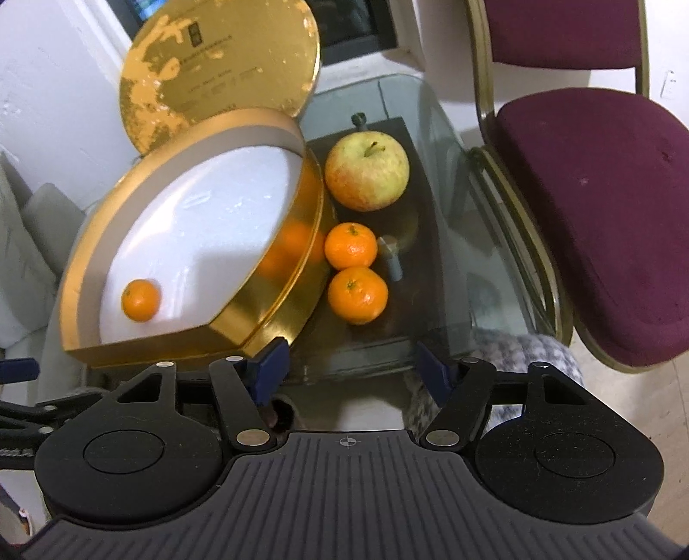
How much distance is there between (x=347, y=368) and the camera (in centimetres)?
25.4

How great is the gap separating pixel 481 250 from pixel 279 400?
479mm

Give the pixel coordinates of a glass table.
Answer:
(435, 142)

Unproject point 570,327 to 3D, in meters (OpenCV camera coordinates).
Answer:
(0.214, 0.055, 0.263)

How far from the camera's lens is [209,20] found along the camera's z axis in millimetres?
356

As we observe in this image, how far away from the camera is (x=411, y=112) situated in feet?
1.451

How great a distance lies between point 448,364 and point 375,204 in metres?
0.208

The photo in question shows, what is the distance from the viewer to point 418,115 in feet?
1.428

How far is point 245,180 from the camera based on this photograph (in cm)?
37.5

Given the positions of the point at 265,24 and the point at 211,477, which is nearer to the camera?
the point at 211,477

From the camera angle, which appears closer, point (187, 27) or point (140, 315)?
point (140, 315)

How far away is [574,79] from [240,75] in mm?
574

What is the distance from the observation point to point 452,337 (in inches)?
9.60

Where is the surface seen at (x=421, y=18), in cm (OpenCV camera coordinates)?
(10.9, -39.4, 38.3)

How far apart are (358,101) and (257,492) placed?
1.780 ft

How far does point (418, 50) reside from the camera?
453 mm

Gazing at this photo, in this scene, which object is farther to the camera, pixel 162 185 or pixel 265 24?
pixel 162 185

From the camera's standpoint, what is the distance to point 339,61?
538 millimetres
